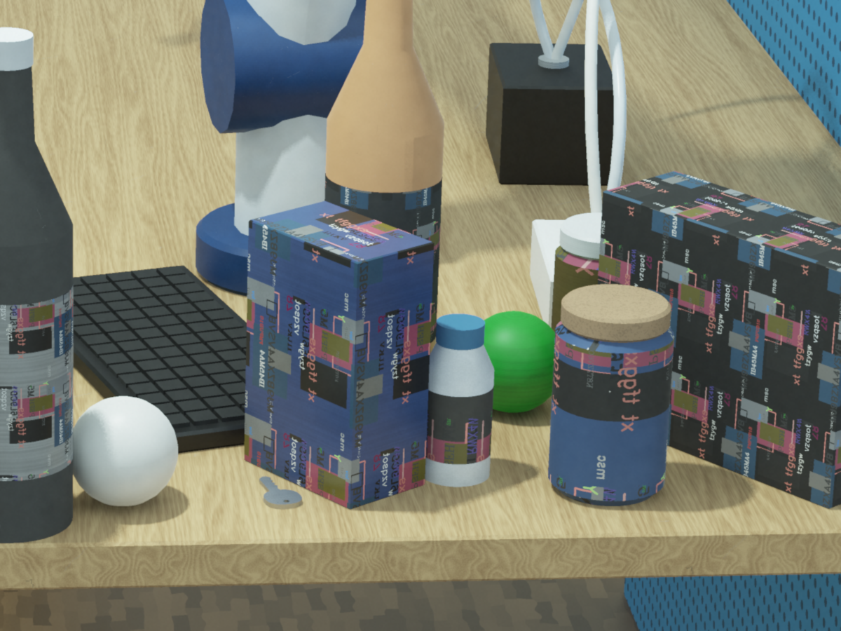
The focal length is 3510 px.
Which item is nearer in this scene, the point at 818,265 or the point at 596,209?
the point at 818,265

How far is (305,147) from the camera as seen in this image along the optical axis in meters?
2.476

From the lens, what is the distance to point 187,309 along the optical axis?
2415mm

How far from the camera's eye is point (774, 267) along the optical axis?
215.6cm

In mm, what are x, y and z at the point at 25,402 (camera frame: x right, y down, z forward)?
(-231, 51, 2049)

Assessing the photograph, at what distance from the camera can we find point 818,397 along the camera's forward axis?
7.067ft

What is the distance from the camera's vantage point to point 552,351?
227.5 centimetres

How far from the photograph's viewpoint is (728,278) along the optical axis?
7.172ft

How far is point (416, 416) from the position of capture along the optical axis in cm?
215.9

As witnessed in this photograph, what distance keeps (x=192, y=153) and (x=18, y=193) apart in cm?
79.0

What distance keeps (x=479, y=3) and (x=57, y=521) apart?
1.278 metres

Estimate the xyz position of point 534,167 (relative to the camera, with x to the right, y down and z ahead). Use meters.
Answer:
(0.089, -0.116, 2.751)

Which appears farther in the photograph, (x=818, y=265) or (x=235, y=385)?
(x=235, y=385)

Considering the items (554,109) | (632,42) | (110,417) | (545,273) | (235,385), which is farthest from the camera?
(632,42)

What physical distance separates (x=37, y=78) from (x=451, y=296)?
24.40 inches

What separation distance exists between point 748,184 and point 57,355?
0.875 m

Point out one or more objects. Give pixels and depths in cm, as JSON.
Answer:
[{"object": "ball", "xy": [123, 451], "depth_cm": 209.6}, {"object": "bottle", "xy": [459, 403], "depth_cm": 216.2}]

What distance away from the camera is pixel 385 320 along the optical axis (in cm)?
211.6
